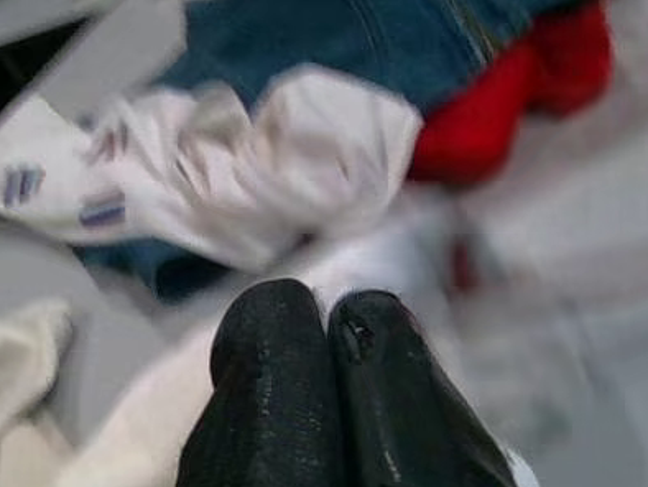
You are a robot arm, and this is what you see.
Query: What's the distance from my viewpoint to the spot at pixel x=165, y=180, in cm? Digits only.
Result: 44
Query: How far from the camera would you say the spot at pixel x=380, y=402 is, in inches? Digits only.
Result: 3
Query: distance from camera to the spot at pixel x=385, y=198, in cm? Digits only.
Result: 36
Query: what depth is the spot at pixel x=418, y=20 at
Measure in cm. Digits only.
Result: 44
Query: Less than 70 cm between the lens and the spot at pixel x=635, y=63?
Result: yes
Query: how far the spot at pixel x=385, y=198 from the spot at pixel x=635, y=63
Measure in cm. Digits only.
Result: 20
